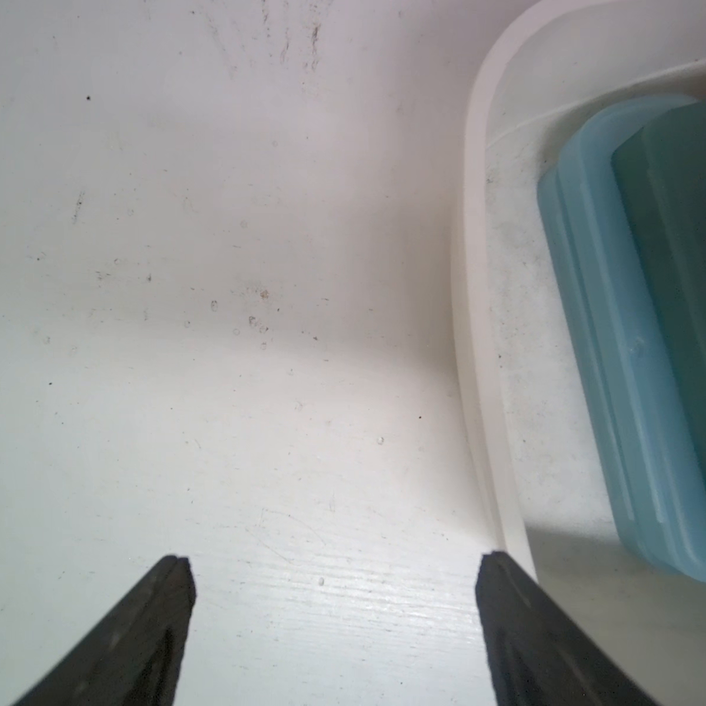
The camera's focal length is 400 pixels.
What is the lateral distance, with direction, from the gripper tips to the light blue case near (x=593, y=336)? Roughly is fine.
130mm to the right
How far does the hand have to reach forward to get level with the light blue case? Roughly is fine.
roughly 121mm
